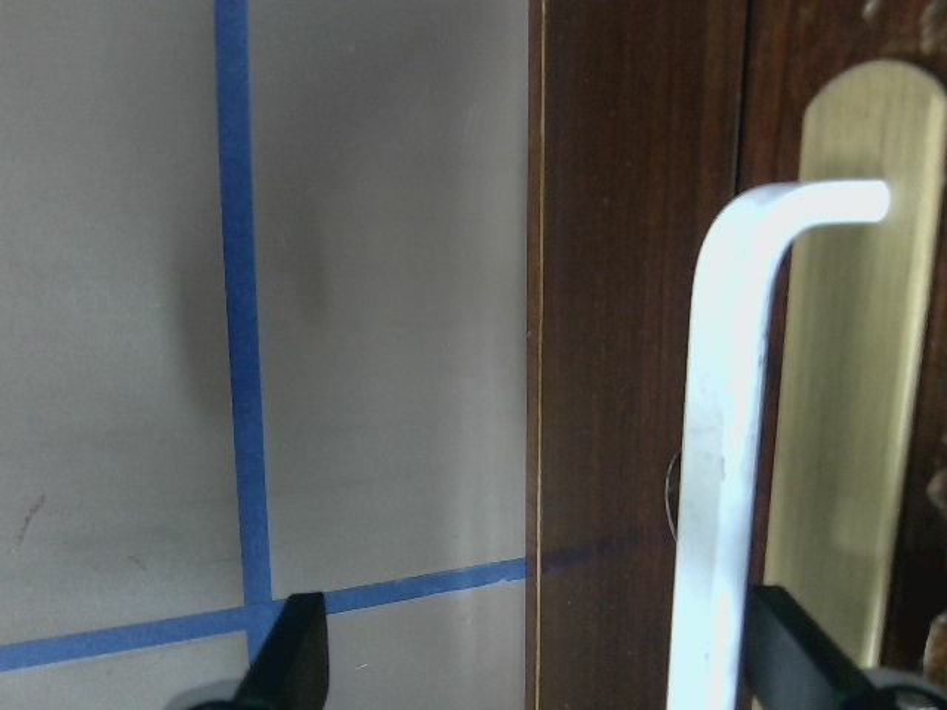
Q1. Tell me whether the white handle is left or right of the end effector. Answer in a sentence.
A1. Aligning the TCP with the white handle requires a shift to the right.

